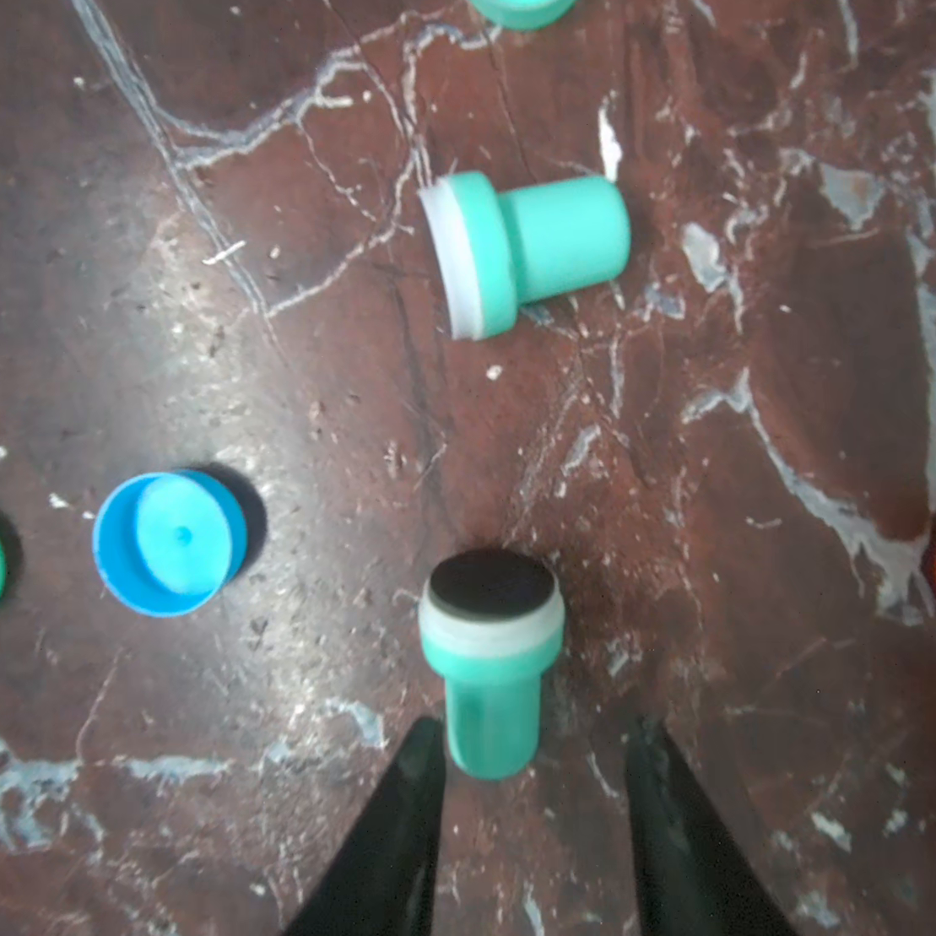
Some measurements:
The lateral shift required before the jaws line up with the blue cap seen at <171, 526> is 7.5 centimeters to the left.
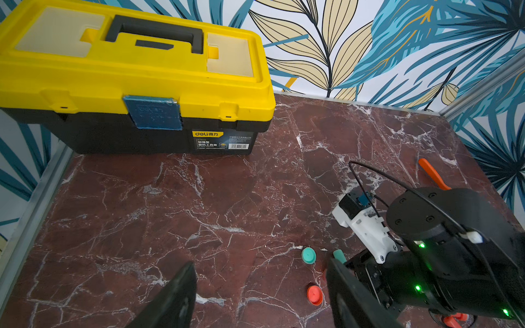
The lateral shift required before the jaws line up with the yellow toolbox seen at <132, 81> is 16.5 centimeters to the left.
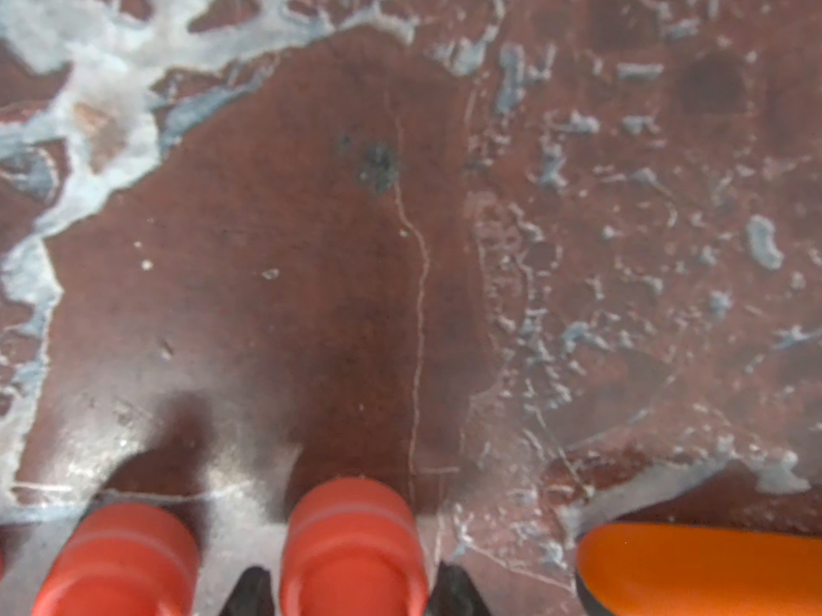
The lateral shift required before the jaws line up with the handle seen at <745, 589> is 6.8 centimeters to the right.
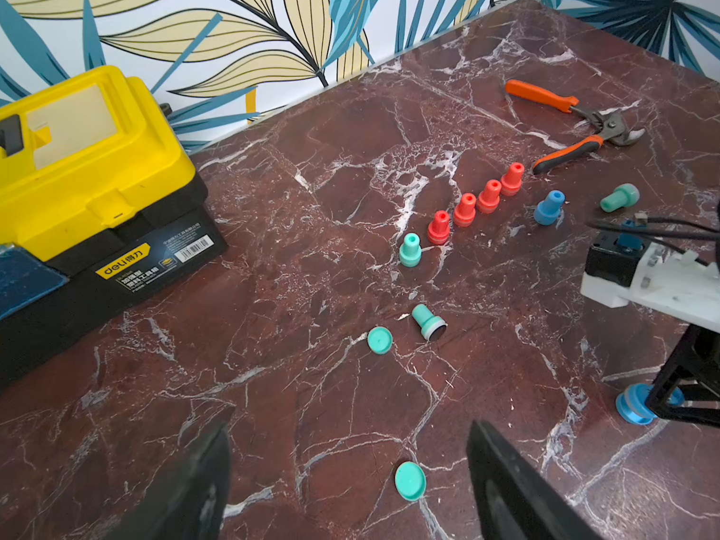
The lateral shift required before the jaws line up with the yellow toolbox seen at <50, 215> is 24.8 centimeters to the left.
